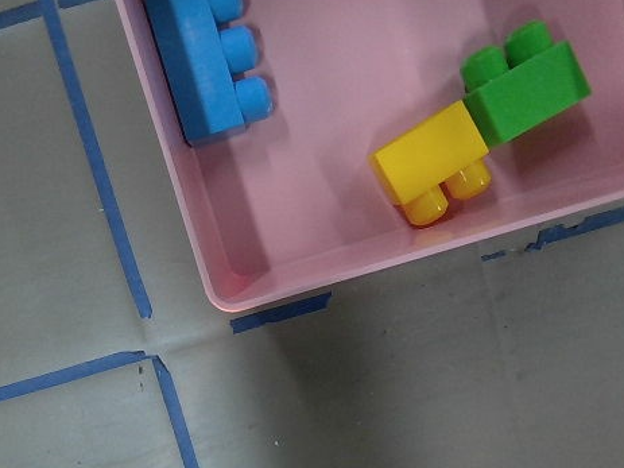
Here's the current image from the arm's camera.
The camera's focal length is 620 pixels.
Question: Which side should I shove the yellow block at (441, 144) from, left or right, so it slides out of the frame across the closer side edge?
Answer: Left

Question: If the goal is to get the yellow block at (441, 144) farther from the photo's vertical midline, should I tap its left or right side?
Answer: Left

